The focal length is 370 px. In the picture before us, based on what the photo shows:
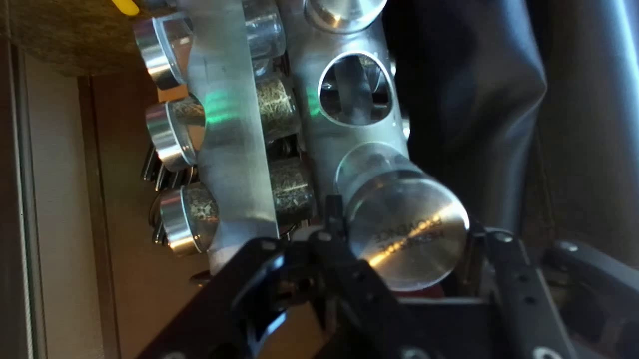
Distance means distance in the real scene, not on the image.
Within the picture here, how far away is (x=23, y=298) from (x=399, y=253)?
2.304 ft

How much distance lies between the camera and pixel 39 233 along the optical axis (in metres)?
0.609

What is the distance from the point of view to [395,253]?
0.455 feet

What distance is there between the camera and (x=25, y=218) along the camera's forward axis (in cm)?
61.1

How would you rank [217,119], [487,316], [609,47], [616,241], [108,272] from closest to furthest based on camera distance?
[487,316]
[217,119]
[609,47]
[616,241]
[108,272]

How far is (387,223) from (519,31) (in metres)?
0.173

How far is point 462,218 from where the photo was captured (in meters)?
0.139

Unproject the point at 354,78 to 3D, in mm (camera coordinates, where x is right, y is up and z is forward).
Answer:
(17, 56, 200)

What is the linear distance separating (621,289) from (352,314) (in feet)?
0.246

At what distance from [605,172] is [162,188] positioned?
0.482 metres

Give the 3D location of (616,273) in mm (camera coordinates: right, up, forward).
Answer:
(84, -27, 105)

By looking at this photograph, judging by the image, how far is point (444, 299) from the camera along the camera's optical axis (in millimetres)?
99

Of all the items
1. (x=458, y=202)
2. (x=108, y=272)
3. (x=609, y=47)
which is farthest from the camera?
(x=108, y=272)

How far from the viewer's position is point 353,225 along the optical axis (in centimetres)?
14.0

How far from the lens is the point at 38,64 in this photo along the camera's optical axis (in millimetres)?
625

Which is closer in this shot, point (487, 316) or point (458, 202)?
point (487, 316)

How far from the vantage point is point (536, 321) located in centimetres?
7.9

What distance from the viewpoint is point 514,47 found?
0.772 ft

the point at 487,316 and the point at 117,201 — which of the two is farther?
the point at 117,201

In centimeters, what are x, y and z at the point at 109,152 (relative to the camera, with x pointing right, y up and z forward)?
(-34.5, 4.5, 59.2)

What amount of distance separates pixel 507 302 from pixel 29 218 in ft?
2.456

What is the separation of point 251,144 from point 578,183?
250 mm

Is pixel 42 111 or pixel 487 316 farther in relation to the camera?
pixel 42 111
